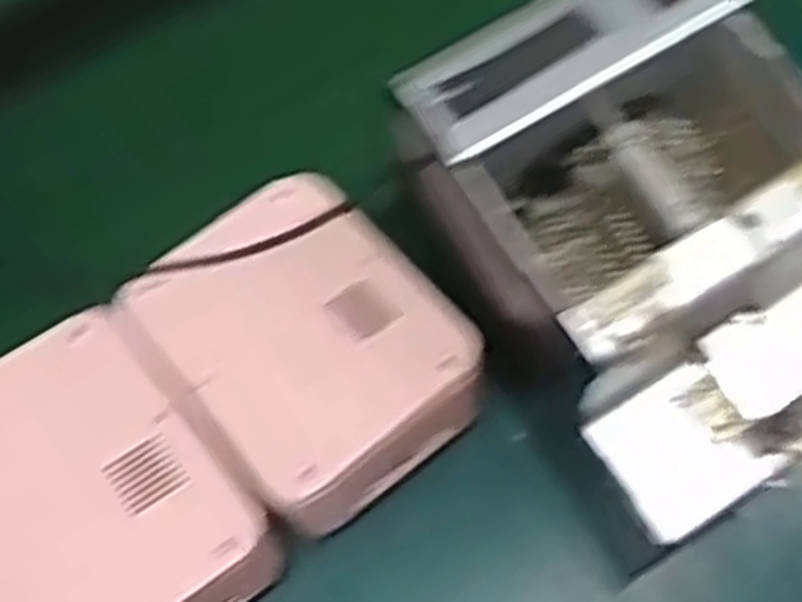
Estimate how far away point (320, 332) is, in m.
0.426
